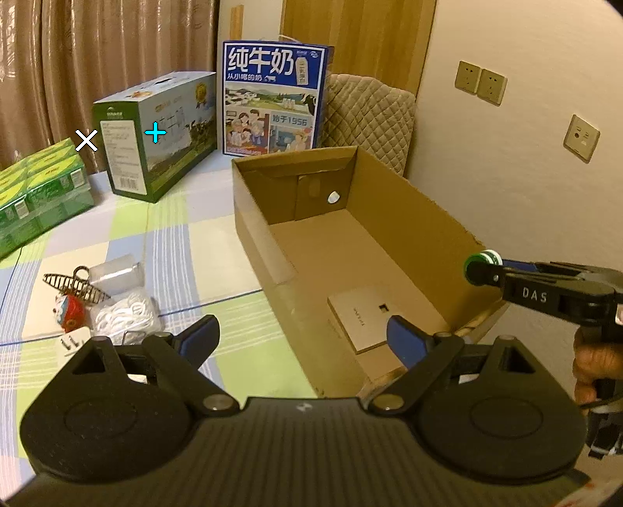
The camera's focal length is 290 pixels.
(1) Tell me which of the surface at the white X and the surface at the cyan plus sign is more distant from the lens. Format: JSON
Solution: {"answer": "surface at the white X"}
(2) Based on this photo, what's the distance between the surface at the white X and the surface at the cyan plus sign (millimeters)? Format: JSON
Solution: {"answer_mm": 1063}
